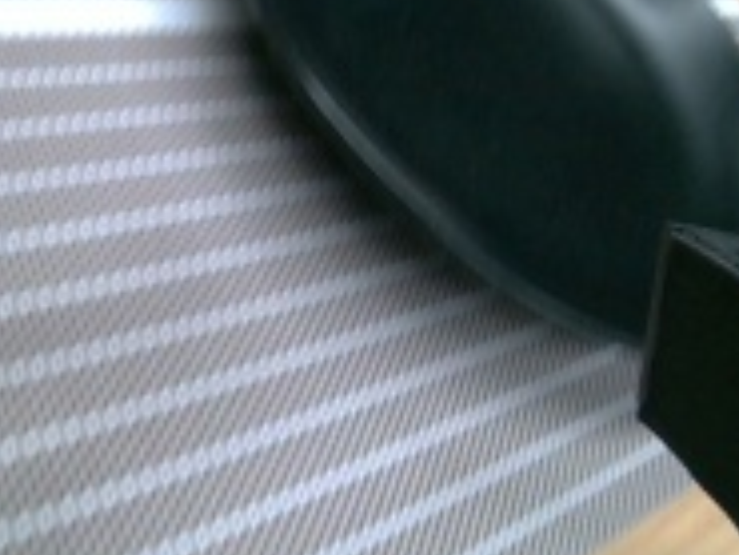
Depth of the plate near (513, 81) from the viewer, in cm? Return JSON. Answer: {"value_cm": 28}
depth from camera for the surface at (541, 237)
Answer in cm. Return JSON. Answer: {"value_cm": 24}
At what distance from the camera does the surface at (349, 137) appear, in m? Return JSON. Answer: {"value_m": 0.19}
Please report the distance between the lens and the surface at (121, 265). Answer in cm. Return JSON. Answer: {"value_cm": 17}
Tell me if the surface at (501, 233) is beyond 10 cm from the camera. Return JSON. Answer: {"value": true}
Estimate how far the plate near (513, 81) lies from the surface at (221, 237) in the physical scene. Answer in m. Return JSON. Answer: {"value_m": 0.13}
